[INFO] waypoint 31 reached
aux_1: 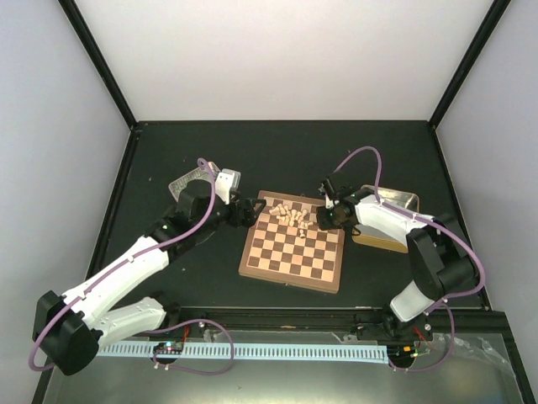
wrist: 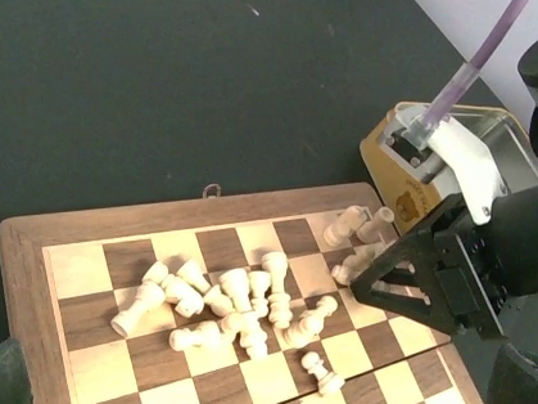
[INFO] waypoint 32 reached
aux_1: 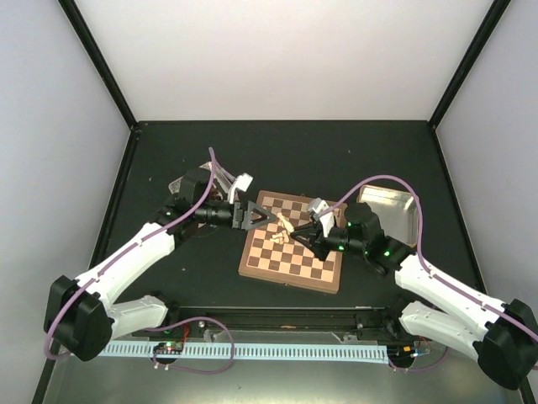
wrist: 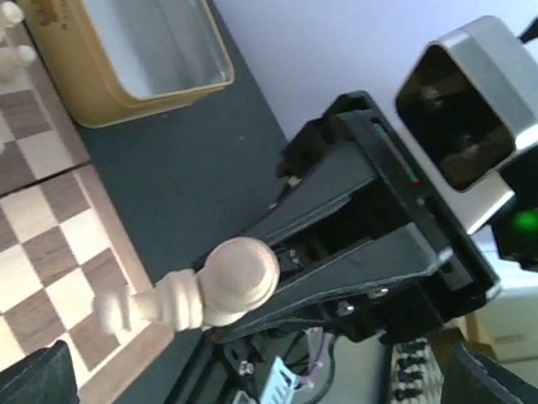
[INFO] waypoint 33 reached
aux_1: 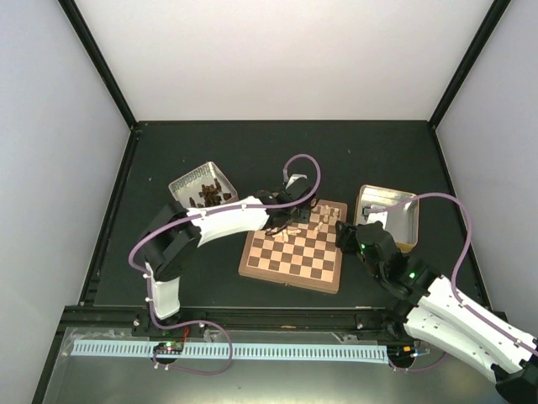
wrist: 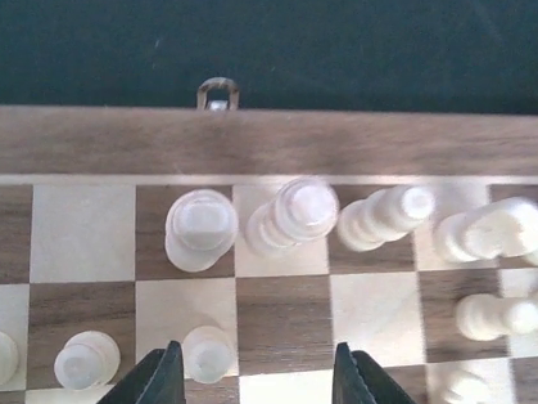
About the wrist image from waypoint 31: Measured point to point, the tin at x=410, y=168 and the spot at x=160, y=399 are 0.188 m apart.
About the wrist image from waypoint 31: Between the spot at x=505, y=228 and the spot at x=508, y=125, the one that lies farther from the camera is the spot at x=508, y=125.
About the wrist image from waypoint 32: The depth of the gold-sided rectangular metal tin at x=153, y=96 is 0.388 m.
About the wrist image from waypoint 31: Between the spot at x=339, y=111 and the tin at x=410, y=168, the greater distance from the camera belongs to the spot at x=339, y=111.
